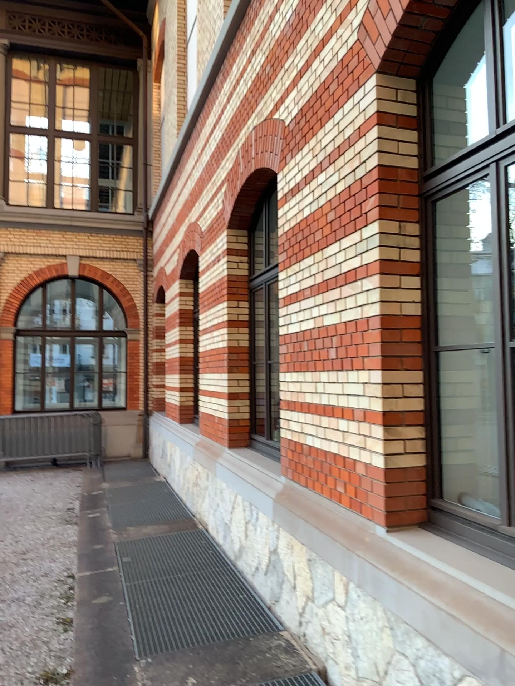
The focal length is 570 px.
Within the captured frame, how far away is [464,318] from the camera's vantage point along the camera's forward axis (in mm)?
3092

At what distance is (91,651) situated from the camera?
3559 millimetres

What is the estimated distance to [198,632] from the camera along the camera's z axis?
12.2 feet

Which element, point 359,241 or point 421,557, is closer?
point 421,557

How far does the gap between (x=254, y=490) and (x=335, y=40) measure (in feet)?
10.9

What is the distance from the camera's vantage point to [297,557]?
144 inches

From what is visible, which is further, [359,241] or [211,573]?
[211,573]

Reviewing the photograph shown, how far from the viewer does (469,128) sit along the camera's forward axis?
2.59 metres

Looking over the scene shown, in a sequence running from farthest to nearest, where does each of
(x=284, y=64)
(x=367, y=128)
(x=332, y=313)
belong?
1. (x=284, y=64)
2. (x=332, y=313)
3. (x=367, y=128)

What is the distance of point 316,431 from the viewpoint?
12.1 ft

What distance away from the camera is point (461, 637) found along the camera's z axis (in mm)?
2082

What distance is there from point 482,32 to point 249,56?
2.90 meters

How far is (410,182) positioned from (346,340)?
93cm

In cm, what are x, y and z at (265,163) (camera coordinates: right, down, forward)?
(8, -143, 473)

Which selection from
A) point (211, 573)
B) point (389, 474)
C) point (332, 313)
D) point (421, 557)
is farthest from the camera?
point (211, 573)

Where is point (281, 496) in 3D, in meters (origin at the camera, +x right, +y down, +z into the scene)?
(0.18, 1.16, 4.12)

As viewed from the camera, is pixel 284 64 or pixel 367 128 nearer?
pixel 367 128

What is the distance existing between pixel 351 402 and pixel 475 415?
2.17 feet

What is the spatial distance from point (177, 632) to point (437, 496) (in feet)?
6.51

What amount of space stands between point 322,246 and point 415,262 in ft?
2.56

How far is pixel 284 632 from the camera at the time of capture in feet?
12.1

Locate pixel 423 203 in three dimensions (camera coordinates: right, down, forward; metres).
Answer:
(0.88, -0.69, 2.99)

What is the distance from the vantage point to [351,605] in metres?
2.91
